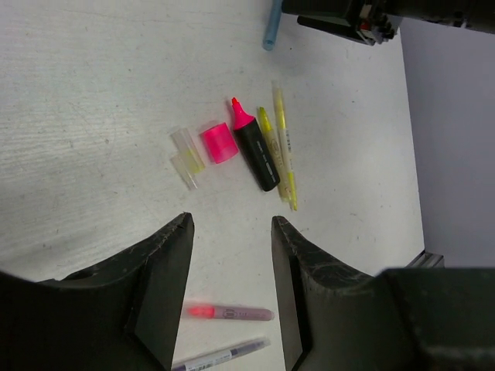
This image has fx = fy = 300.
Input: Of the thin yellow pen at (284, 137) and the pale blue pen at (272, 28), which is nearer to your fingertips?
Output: thin yellow pen
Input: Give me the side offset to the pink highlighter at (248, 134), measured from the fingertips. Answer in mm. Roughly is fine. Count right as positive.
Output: 11
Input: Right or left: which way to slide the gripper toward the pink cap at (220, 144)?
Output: left
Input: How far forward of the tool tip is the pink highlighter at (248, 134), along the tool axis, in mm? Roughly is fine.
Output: 142
